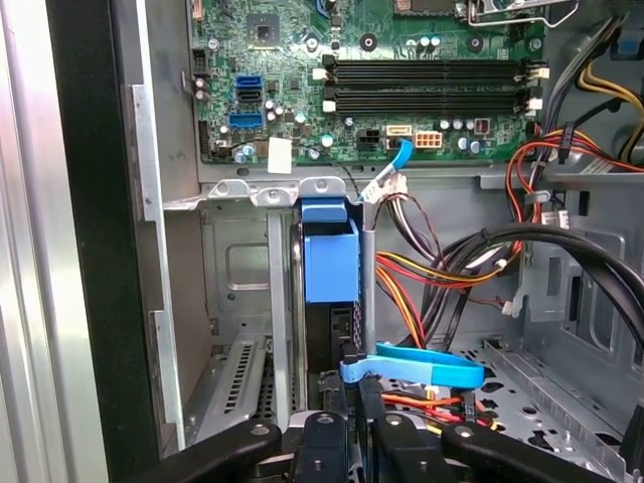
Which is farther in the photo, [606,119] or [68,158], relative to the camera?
[606,119]

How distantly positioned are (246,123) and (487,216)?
19.7 centimetres

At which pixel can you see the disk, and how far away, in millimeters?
[331,264], 155 millimeters

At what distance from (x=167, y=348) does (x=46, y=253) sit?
22.7 cm

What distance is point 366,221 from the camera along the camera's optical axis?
0.163 metres

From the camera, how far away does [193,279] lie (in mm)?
270

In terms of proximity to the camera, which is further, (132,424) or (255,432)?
(132,424)

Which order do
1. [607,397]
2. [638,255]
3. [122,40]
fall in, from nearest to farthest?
[122,40]
[638,255]
[607,397]

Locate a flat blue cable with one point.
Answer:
(428, 367)

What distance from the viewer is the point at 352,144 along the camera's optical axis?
0.938ft

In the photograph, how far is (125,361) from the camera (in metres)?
0.139

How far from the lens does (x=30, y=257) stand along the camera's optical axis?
306mm

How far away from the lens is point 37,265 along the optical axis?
30.7 cm

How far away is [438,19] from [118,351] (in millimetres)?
284

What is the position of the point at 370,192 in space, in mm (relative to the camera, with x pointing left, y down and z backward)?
(-30, -33, -243)

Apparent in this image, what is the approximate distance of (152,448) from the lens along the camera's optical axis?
0.475ft

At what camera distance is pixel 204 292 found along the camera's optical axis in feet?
0.997

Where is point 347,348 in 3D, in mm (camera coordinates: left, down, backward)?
(-10, 41, -161)

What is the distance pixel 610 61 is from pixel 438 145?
152 millimetres
